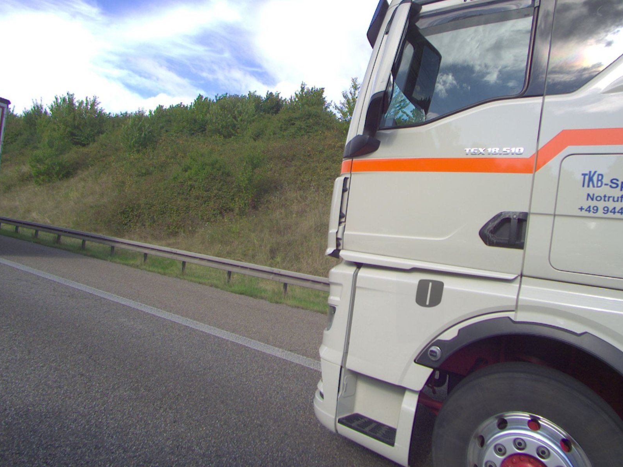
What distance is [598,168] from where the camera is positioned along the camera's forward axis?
1.81m

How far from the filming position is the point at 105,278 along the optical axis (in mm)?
9477

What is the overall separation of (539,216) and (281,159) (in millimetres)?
22969

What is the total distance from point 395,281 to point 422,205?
474mm

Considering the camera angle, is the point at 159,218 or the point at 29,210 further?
the point at 29,210

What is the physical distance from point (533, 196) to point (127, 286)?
8.64 m

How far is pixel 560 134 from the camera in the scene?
1910mm

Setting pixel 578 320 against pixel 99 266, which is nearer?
pixel 578 320

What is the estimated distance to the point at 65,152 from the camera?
33.9 m

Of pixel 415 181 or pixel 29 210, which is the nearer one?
pixel 415 181

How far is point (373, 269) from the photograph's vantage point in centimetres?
244

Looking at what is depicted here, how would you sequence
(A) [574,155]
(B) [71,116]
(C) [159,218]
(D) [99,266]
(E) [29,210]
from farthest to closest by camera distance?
(B) [71,116], (E) [29,210], (C) [159,218], (D) [99,266], (A) [574,155]

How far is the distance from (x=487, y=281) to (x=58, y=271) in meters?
10.3

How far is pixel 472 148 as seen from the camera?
2.15m

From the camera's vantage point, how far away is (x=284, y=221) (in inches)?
669

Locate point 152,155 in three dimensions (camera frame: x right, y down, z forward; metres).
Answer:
(-12.53, -5.94, 31.16)

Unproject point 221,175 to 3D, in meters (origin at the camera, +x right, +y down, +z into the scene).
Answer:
(-4.78, -2.99, 20.93)

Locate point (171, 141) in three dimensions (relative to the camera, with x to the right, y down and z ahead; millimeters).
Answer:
(-12225, -7722, 34535)

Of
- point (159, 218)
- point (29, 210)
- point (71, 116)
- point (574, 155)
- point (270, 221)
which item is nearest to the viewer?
point (574, 155)

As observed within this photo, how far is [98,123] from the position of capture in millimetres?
46998

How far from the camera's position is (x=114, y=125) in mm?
46955

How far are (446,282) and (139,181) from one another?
28743 mm

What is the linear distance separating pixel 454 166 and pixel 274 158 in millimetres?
22561
